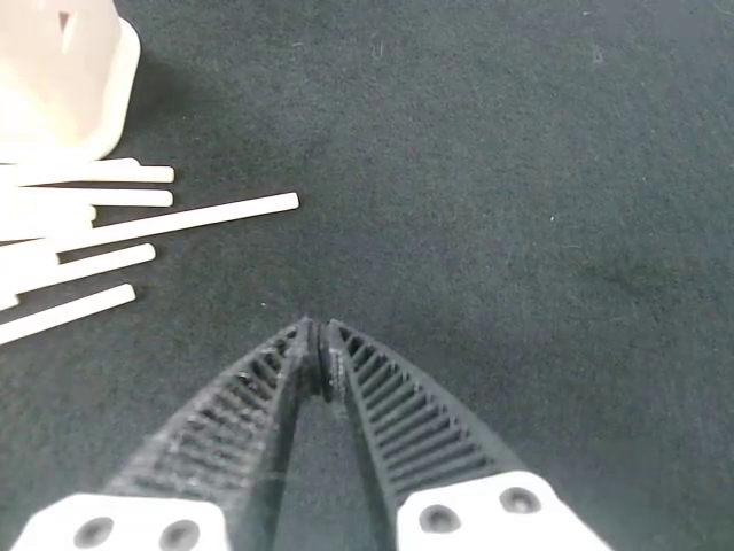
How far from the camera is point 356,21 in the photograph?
8.91 inches

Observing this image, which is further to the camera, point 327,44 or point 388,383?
point 327,44

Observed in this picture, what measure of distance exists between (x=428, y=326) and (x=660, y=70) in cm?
16.5

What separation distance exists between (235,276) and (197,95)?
0.251 ft

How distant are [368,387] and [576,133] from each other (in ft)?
0.529

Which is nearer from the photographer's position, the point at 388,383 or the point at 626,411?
the point at 388,383

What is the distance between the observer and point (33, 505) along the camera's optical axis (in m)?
0.149

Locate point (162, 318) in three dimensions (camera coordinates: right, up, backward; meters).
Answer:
(-0.065, -0.016, -0.171)

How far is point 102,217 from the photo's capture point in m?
0.180

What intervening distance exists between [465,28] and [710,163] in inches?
4.69

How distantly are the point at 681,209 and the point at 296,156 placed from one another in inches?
6.09

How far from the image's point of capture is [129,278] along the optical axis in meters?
0.175

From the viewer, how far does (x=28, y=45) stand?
0.146 metres

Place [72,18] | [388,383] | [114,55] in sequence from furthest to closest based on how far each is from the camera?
[114,55]
[72,18]
[388,383]

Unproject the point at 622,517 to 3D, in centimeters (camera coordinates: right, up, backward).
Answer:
(8.3, -7.9, -16.5)

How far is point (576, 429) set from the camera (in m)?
0.173

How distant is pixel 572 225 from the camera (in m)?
0.201

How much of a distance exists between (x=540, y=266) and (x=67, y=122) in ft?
0.563

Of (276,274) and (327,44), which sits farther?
(327,44)

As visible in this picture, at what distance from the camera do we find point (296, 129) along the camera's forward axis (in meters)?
0.203

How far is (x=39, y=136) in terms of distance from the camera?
173 millimetres

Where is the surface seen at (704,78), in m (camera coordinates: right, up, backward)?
(0.156, 0.086, -0.236)

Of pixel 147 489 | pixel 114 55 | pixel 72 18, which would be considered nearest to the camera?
pixel 147 489
